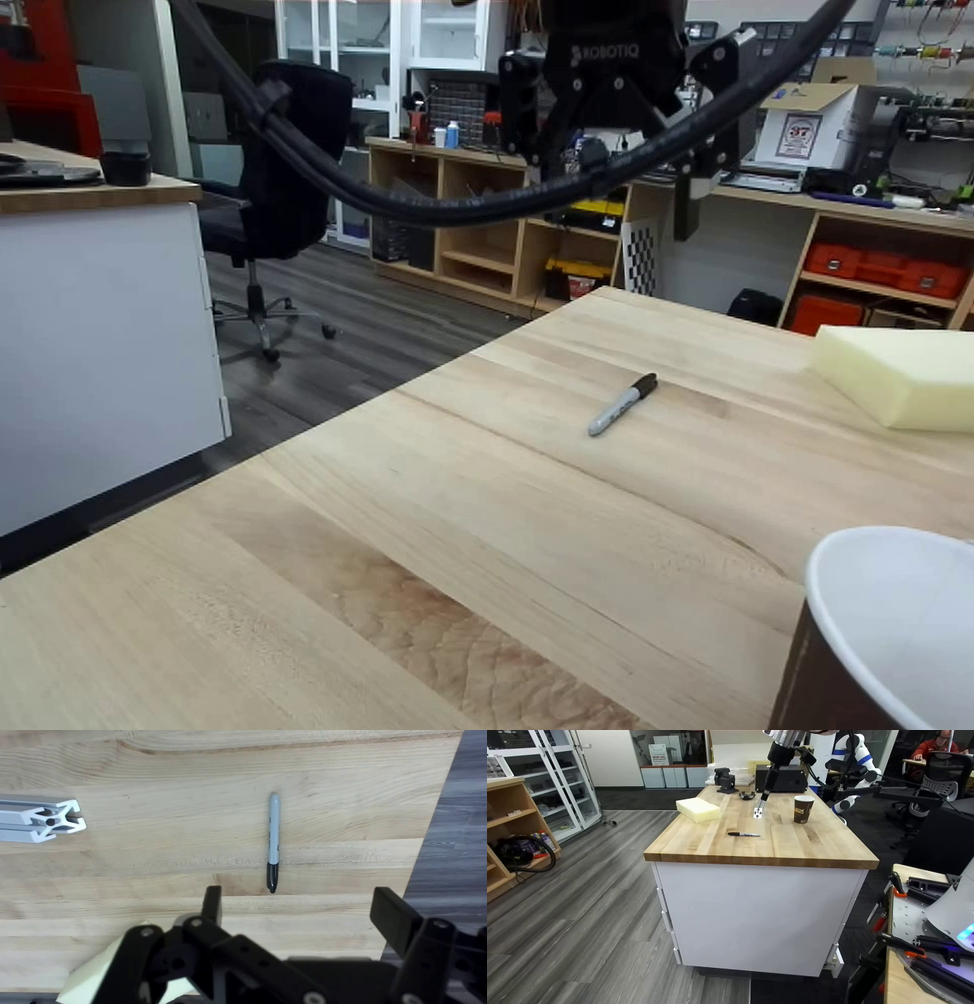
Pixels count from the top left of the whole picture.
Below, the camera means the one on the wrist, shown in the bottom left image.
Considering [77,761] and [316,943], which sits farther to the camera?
[316,943]

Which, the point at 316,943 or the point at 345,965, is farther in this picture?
the point at 316,943

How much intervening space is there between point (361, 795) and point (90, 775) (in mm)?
281

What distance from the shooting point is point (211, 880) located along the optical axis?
37.3 centimetres

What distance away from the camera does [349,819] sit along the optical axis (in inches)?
11.95

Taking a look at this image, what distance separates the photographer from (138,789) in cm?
29.8

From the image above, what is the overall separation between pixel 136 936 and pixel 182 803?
8.88 inches

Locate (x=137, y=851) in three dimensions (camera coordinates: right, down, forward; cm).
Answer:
(-13.5, -2.1, 35.0)

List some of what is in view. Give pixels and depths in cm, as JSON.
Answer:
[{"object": "silver aluminium profile", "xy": [38, 821], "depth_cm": 30.0}]

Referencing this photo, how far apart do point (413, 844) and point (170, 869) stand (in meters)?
0.295

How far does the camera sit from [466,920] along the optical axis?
1619 mm

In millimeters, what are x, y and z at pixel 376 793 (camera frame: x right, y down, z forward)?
(133, -75, 284)

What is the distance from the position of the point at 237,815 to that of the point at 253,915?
0.162 meters

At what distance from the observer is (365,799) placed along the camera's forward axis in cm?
28.8

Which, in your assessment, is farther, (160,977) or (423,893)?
(423,893)

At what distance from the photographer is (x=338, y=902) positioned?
1.252 ft

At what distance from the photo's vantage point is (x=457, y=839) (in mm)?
1302

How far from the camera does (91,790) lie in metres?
0.303
